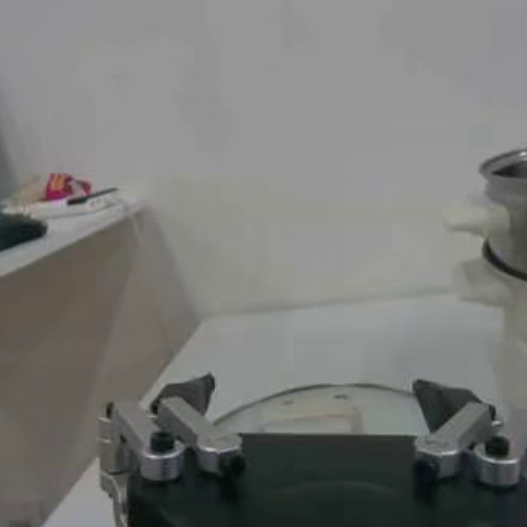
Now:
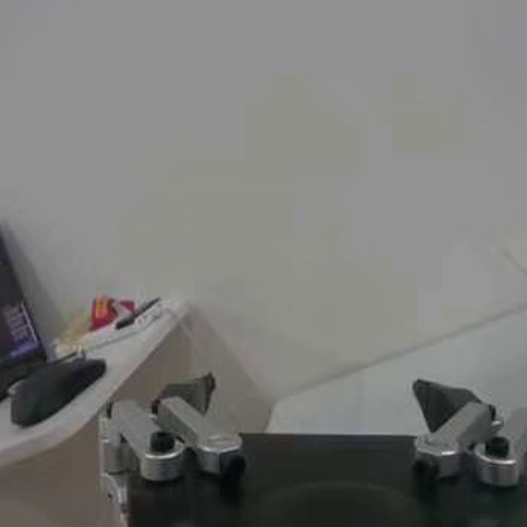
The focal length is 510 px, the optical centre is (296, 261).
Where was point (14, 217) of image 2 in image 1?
out of view
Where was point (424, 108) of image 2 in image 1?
[415, 74]
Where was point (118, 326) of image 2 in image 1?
[69, 203]
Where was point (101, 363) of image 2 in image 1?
[42, 225]
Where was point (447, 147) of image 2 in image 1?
[426, 118]
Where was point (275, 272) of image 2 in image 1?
[235, 194]
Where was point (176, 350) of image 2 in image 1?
[122, 243]
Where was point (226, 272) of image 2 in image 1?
[188, 181]
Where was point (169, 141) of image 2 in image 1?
[164, 36]
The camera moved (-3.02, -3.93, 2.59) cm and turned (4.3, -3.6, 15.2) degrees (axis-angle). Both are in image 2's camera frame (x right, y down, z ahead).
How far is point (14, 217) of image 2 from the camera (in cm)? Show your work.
Same point in image 1: out of view, so can't triangulate
Depth ≈ 80.3 cm
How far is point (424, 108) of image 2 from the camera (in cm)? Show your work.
Same point in image 1: (415, 74)
Lens distortion: small
Without the rotation = (415, 74) rotated by (-4.3, 3.6, -15.2) degrees = (397, 86)
Parallax in x = 397 - 424 = -27 px
Pixels from centre = 397 - 296 = 101 px
Depth = (focal length × move right - pixels from centre × move ahead) / parallax = (510 × (-3.02) - 101 × 2.59) / (-27) = (-1540.2 - 261.59) / (-27) = -1801.79 / (-27) = 66.7 cm
